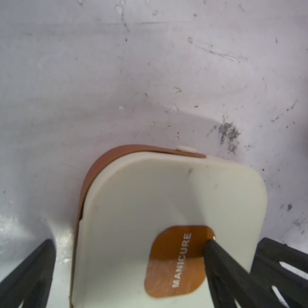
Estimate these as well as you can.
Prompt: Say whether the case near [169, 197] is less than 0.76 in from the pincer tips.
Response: Nope.

